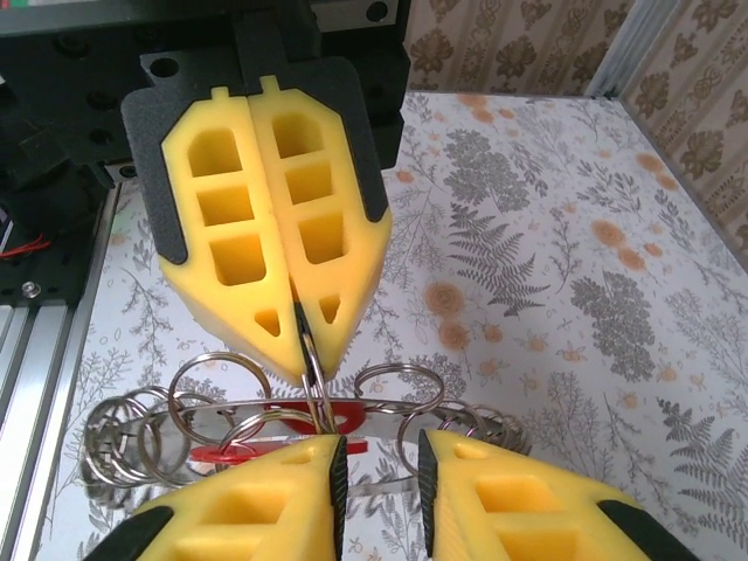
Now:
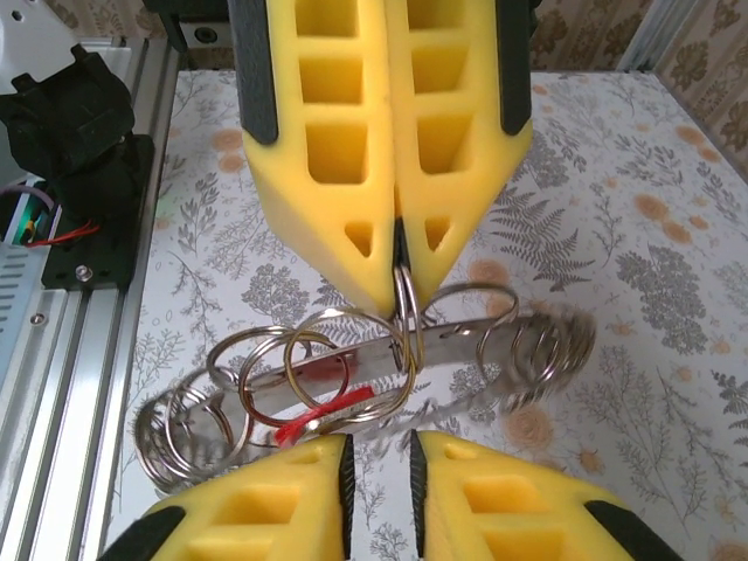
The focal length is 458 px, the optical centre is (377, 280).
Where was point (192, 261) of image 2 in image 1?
[145, 279]
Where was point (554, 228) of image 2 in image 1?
[512, 252]
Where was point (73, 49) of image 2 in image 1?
moved
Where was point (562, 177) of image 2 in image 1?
[523, 201]
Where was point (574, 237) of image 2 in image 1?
[531, 262]
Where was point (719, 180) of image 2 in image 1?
[675, 208]
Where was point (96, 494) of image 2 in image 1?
[25, 521]
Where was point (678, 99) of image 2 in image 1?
[641, 127]
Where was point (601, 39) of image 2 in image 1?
[569, 65]
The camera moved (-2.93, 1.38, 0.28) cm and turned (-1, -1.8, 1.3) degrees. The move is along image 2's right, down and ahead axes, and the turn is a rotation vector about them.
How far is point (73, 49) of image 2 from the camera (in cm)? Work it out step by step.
Same point in image 1: it moved, so can't triangulate
Depth ~ 33.0 cm
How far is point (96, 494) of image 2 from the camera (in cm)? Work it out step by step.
Same point in image 1: (25, 521)
Lens distortion: small
With the camera's turn undone = (25, 521) rotated by (1, 1.8, -1.3) degrees = (56, 513)
Shift in x = 56 - 96 = -40 px
Pixels from centre = 56 - 377 = -321 px
Depth = (focal length * move right - pixels from centre * move ahead) / shift = (458 * (-2.93) - (-321) * 0.28) / (-40) = (-1341.94 - (-89.88)) / (-40) = -1252.06 / (-40) = 31.3 cm
